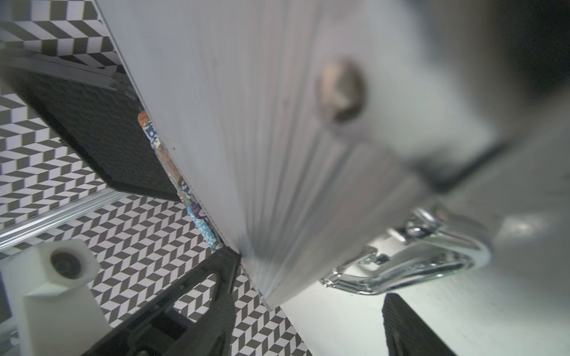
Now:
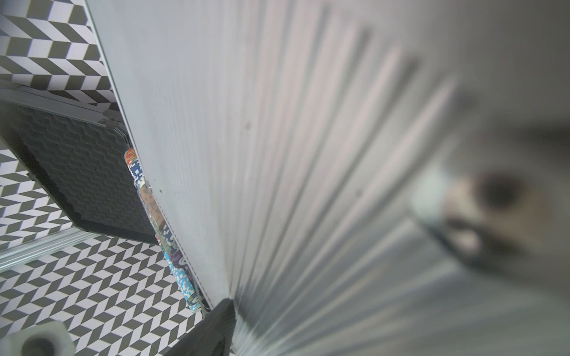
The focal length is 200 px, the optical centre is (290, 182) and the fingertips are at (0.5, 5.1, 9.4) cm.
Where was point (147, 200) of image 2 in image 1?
[164, 160]
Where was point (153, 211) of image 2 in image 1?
[171, 169]
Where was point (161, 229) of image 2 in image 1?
[180, 184]
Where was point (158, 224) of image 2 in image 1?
[176, 180]
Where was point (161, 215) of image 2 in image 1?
[178, 172]
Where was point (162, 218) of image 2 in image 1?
[179, 175]
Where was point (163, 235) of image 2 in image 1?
[182, 190]
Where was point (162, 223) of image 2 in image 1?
[180, 179]
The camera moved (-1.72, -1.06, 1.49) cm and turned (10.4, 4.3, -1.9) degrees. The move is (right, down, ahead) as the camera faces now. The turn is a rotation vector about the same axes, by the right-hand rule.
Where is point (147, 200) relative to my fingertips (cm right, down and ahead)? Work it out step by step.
In image 1: (164, 160)
Lens distortion: small, but non-square pixels can throw off triangulation
Estimated depth ≈ 25.1 cm
Right of the camera = (x − centre x) × depth / focal length = (147 − 290) × 25.1 / 200 = -17.9 cm
Down from the camera = (y − centre y) × depth / focal length = (200 − 182) × 25.1 / 200 = 2.3 cm
From the fingertips = (right, down, depth) − fingertips = (-17.9, 2.3, 25.1) − (0.5, 5.1, 9.4) = (-18.4, -2.8, 15.7) cm
Between the fingers? no
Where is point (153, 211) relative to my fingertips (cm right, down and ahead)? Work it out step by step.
In image 1: (171, 169)
Lens distortion: small, but non-square pixels can throw off triangulation
Estimated depth ≈ 25.1 cm
Right of the camera ≈ -17.3 cm
Down from the camera ≈ 3.5 cm
From the fingertips = (right, down, depth) − fingertips = (-17.3, 3.5, 25.1) − (0.5, 5.1, 9.4) = (-17.8, -1.6, 15.7) cm
Between the fingers? no
